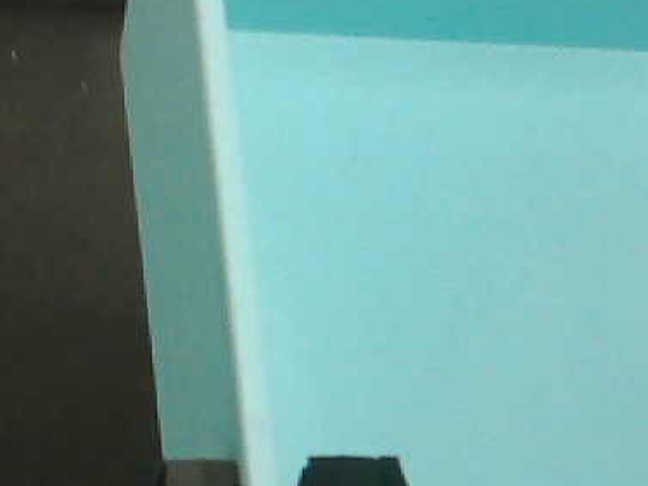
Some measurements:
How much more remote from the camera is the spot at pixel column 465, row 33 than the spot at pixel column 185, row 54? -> 11.1cm
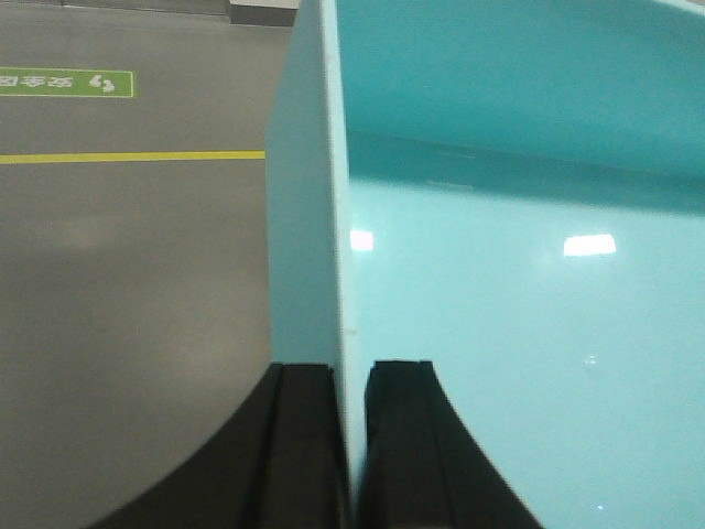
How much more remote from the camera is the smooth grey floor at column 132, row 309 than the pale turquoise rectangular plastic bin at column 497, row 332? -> 126.2cm
